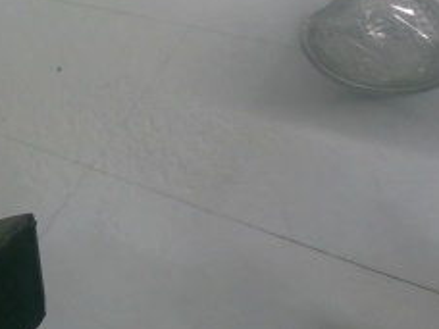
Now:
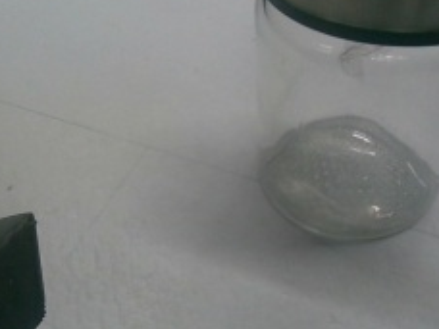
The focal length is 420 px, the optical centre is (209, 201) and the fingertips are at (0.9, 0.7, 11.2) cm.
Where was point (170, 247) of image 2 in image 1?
[221, 107]
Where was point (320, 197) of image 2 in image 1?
[365, 55]
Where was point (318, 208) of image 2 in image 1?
[362, 68]
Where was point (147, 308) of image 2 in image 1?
[205, 158]
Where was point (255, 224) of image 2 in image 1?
[300, 84]
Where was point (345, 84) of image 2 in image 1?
out of view
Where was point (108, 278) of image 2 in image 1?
[165, 135]
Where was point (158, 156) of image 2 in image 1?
[202, 34]
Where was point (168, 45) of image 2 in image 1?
out of view
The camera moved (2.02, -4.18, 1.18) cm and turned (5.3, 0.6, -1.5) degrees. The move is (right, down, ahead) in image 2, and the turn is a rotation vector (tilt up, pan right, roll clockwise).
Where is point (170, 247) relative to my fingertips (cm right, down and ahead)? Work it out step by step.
In image 1: (221, 107)
Lens distortion: small
Corrected for the turn = (221, 107) rotated by (-5.3, -0.6, 1.5) degrees = (218, 147)
Shift in y = 147 - 247 = -100 px
Pixels from centre = 147 - 201 = -54 px
Depth = (focal length * move down - pixels from centre * move ahead) / shift = (420 * (-4.18) - (-54) * 1.18) / (-100) = (-1755.6 - (-63.72)) / (-100) = -1691.88 / (-100) = 16.9 cm
Right of the camera = (x - centre x) * depth / focal length = (170 - 209) * 16.9 / 420 = -1.6 cm
Down from the camera = (y - centre y) * depth / focal length = (247 - 201) * 16.9 / 420 = 1.9 cm
From the fingertips = (right, down, depth) - fingertips = (-1.6, 1.9, 16.9) - (0.9, 0.7, 11.2) = (-2.5, 1.2, 5.7) cm
Is that point where the fingertips would close? no
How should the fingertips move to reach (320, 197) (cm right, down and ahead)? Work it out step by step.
In image 1: (365, 55)
Lens distortion: small
Corrected for the turn = (365, 55) rotated by (-5.3, -0.6, 1.5) degrees = (359, 102)
Shift in y = 102 - 197 = -95 px
Pixels from centre = 102 - 201 = -99 px
Depth = (focal length * move down - pixels from centre * move ahead) / shift = (420 * (-4.18) - (-99) * 1.18) / (-95) = (-1755.6 - (-116.82)) / (-95) = -1638.78 / (-95) = 17.3 cm
Right of the camera = (x - centre x) * depth / focal length = (320 - 209) * 17.3 / 420 = 4.6 cm
Down from the camera = (y - centre y) * depth / focal length = (197 - 201) * 17.3 / 420 = -0.2 cm
From the fingertips = (right, down, depth) - fingertips = (4.6, -0.2, 17.3) - (0.9, 0.7, 11.2) = (3.7, -0.9, 6.1) cm
Is that point where the fingertips would close? no
